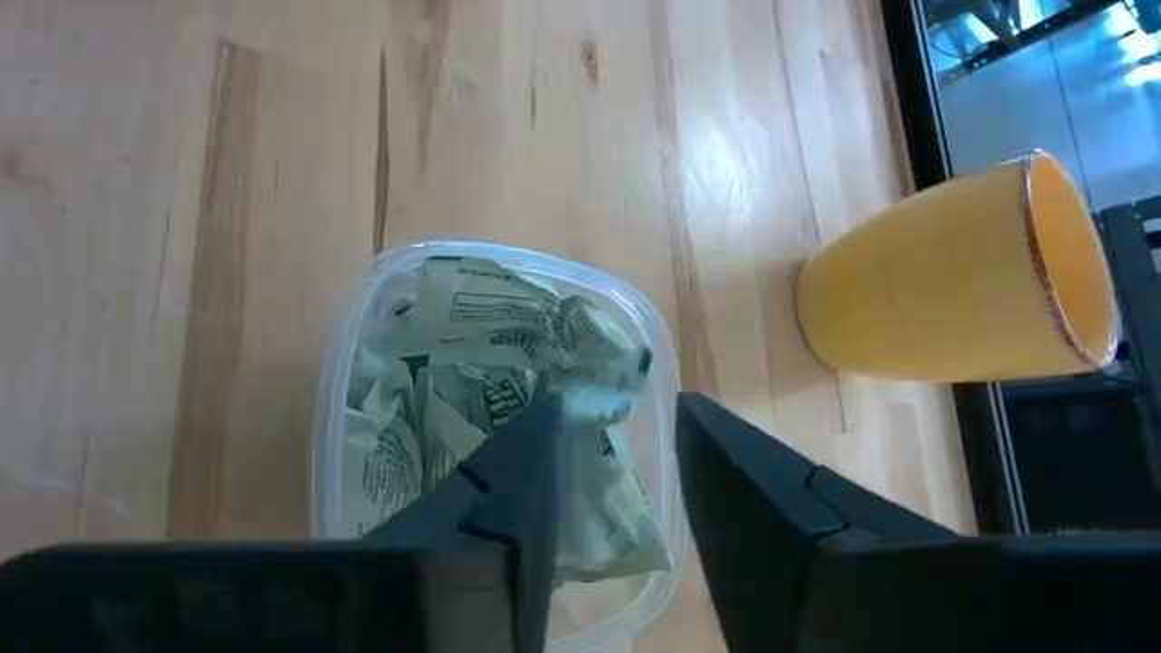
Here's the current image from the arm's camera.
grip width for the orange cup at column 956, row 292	7.9 centimeters
